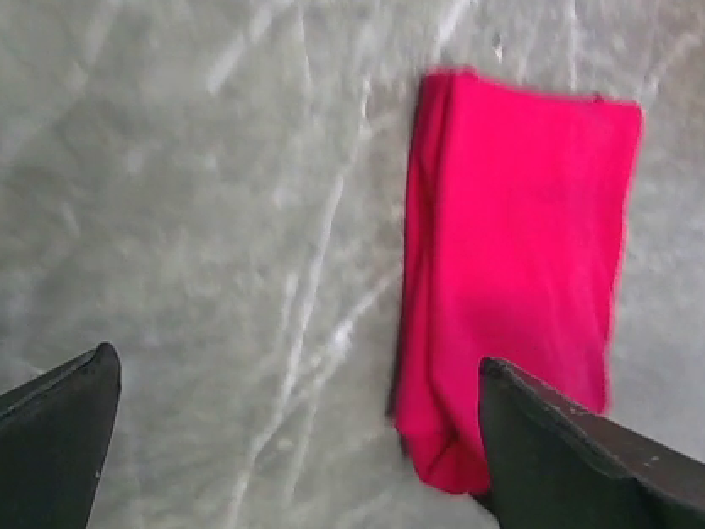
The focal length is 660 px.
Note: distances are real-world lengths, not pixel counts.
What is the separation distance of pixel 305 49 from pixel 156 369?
14.1cm

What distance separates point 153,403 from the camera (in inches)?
9.50

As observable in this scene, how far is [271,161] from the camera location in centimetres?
26.8

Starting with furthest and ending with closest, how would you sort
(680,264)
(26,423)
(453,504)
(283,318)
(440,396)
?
(680,264), (453,504), (440,396), (283,318), (26,423)

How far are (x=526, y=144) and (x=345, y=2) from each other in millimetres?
131

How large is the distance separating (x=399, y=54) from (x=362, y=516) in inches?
9.16

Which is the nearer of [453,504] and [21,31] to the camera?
[21,31]

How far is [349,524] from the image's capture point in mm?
335

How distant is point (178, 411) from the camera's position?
0.250 m

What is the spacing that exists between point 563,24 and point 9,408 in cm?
41.3

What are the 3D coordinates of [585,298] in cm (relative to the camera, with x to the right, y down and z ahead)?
(15.0, 2.2, 43.2)

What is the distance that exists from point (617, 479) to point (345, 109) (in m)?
0.237

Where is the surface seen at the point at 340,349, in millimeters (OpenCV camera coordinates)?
(-6, 40, 313)

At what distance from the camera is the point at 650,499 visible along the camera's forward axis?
74mm

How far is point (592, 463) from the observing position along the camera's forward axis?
3.42 inches

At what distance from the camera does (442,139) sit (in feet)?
1.031

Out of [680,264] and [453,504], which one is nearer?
[453,504]

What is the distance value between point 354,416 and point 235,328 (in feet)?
0.302

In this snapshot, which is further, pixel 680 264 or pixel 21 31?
pixel 680 264

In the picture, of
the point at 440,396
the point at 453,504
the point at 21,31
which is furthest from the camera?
the point at 453,504

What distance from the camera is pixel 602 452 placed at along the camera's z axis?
0.297 feet

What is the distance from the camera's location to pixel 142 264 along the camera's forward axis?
232 mm

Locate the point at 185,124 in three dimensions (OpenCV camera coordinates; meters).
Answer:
(-0.060, -0.050, 0.237)
